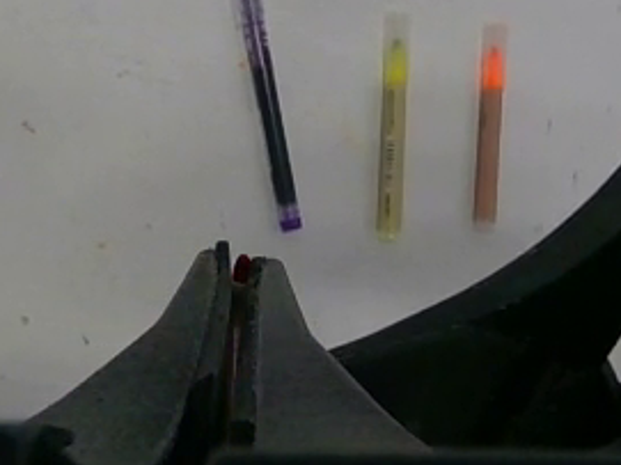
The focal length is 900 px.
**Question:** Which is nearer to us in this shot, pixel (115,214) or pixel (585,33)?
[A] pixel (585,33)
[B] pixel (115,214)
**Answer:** B

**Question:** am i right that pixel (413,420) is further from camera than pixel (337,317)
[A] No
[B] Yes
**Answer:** A

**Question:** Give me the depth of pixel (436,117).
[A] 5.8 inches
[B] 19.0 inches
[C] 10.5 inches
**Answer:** B

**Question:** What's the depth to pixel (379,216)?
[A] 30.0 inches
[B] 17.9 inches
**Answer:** B

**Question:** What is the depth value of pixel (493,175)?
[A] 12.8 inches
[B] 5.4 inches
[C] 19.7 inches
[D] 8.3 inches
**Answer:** C

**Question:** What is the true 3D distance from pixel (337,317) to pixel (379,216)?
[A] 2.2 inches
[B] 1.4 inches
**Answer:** A

